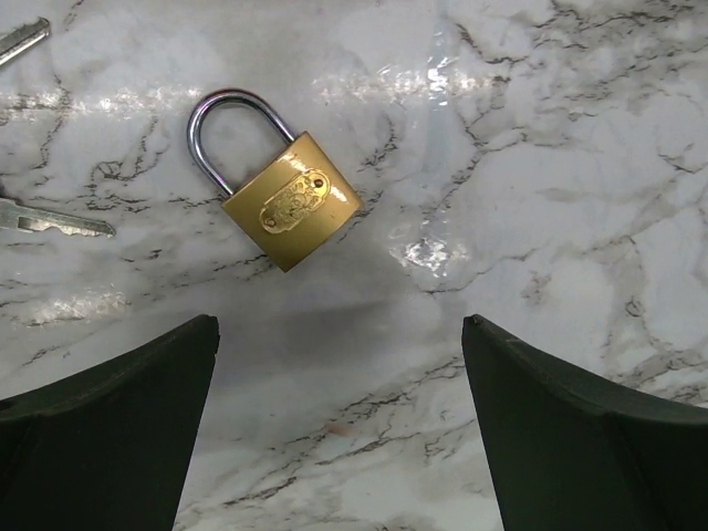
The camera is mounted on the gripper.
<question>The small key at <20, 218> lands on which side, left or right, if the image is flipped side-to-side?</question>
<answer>Right.</answer>
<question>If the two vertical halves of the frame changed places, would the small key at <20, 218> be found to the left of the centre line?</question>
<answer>No.</answer>
